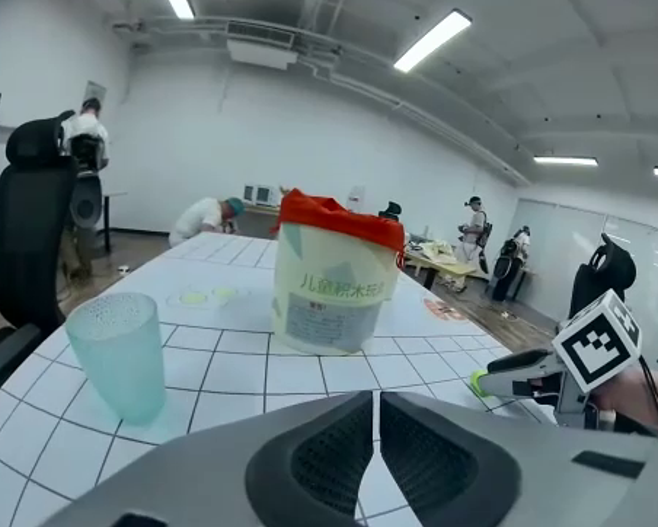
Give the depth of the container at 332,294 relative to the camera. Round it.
about 0.3 m
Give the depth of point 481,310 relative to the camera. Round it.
about 2.8 m
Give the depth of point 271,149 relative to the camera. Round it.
about 3.3 m
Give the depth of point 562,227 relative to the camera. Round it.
about 3.0 m
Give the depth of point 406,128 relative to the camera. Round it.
about 3.5 m
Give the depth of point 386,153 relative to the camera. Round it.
about 3.6 m
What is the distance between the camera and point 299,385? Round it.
about 0.2 m
